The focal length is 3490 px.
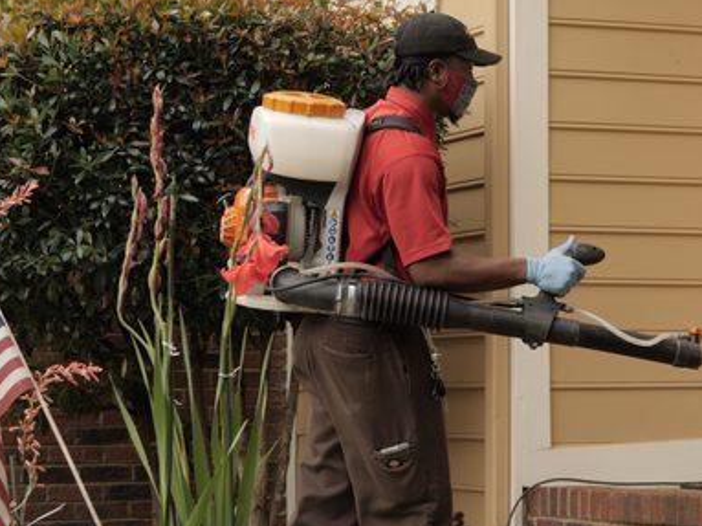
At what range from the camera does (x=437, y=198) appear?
10.3m

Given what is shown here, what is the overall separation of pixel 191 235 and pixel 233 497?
3.45 metres

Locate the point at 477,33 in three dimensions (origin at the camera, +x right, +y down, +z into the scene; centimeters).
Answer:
(49, -89, 1360)

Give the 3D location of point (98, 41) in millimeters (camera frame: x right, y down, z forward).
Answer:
(-925, -811, 12766)

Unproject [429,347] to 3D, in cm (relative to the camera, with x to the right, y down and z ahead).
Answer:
(24, 26, 1056)

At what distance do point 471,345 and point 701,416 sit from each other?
95cm

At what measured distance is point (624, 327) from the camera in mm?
13494

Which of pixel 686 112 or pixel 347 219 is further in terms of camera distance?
pixel 686 112

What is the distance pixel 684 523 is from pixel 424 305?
7.60 ft

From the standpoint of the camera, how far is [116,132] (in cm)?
1275

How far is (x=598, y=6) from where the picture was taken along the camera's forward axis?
535 inches

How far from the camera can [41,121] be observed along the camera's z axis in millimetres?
12608

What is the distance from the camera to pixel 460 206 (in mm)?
13737

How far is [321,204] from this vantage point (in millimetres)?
10684

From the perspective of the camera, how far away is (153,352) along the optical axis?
824 centimetres

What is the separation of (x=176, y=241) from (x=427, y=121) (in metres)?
2.31

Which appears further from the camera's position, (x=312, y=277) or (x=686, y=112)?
(x=686, y=112)

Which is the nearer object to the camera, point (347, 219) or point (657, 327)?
point (347, 219)

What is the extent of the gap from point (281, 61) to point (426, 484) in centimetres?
323

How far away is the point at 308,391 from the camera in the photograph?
10.6m

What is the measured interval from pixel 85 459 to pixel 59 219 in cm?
404
